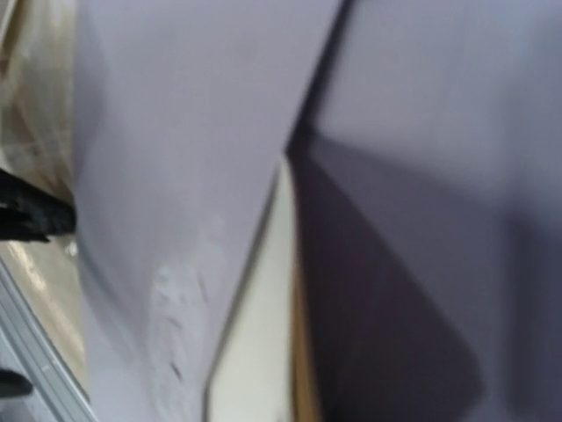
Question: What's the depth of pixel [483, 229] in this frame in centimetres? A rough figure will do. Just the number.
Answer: 6

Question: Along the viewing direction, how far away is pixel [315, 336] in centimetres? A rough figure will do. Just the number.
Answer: 9

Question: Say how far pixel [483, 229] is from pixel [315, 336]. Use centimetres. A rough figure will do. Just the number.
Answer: 4

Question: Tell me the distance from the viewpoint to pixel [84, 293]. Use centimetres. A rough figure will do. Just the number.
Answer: 17

